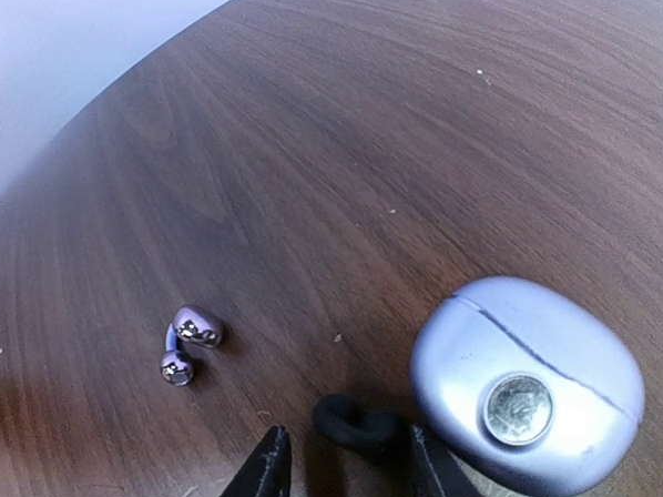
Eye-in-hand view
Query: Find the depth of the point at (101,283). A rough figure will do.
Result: 6 in.
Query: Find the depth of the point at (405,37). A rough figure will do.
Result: 7 in.
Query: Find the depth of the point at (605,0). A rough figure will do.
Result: 7 in.
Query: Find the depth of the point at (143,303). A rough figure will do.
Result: 6 in.
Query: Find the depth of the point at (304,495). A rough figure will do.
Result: 4 in.
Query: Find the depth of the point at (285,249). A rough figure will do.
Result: 6 in.
